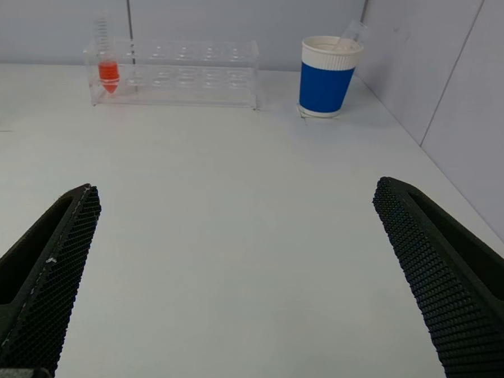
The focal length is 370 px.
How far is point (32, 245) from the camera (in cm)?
9.5
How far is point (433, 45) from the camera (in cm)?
42.8
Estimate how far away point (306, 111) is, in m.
0.51
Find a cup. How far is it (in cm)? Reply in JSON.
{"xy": [330, 61], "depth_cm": 45.1}
